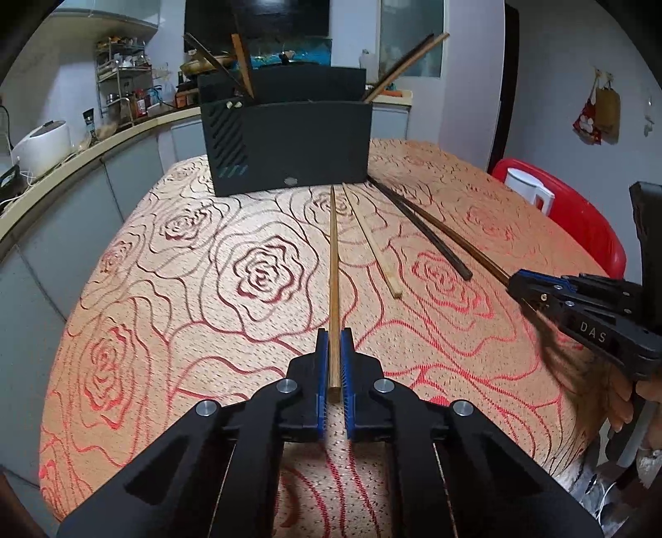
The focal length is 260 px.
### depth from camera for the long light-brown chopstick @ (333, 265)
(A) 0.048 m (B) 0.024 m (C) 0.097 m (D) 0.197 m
D

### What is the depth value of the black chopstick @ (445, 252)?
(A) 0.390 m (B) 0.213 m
B

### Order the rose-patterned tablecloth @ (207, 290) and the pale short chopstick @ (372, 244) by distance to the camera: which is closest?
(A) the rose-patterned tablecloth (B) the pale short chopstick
A

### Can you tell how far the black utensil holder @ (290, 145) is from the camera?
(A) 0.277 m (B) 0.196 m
A

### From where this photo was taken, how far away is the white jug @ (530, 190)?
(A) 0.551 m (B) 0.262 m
A

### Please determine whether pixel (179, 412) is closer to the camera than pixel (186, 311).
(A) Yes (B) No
A

